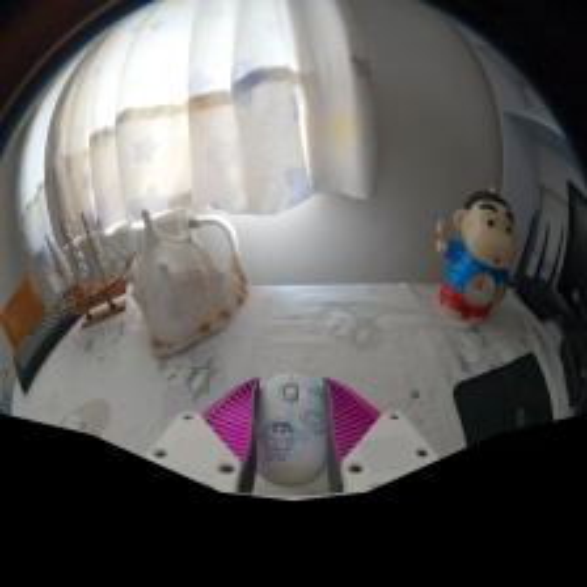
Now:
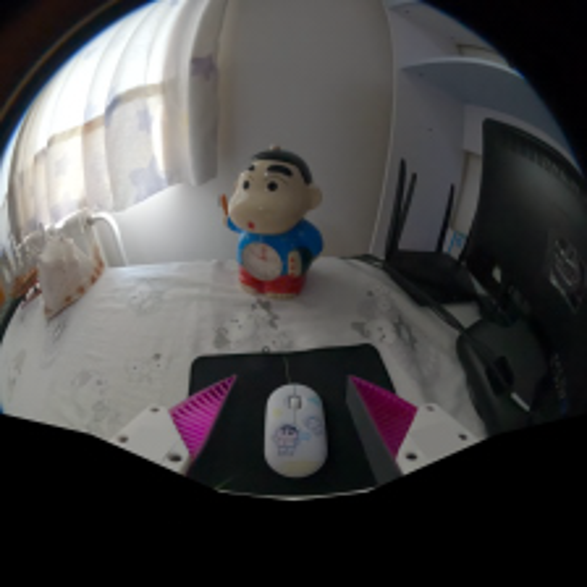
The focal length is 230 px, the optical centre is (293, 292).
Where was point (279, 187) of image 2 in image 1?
[511, 230]
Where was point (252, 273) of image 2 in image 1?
[466, 300]
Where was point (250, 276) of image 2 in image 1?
[463, 302]
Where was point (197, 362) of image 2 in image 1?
[457, 390]
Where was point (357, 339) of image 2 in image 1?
[526, 350]
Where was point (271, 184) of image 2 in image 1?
[508, 227]
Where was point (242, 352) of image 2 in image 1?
[481, 372]
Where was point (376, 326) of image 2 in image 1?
[530, 339]
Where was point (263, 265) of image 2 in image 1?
[475, 293]
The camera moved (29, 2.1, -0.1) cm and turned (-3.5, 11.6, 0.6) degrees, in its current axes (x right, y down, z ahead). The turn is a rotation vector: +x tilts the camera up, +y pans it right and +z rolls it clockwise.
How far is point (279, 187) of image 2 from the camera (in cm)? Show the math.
In image 1: (511, 230)
Lens distortion: too large to triangulate
Depth by eye ~ 25.7 cm
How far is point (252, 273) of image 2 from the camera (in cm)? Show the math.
In image 1: (466, 300)
Lens distortion: too large to triangulate
Depth by eye ~ 35.7 cm
